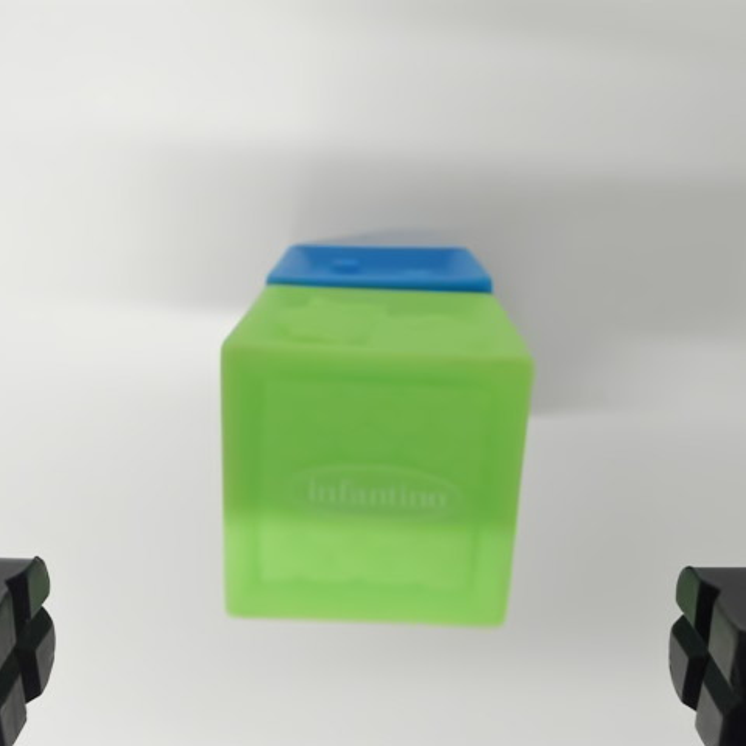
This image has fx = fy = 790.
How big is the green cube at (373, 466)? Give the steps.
True size ≈ 7.4 cm
Edges: (368, 619), (380, 288)
Apparent size = √((380 − 368)² + (619 − 288)²) = 331 px
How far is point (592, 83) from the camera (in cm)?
21.9
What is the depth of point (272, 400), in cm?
13.7
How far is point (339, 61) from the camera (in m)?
0.218
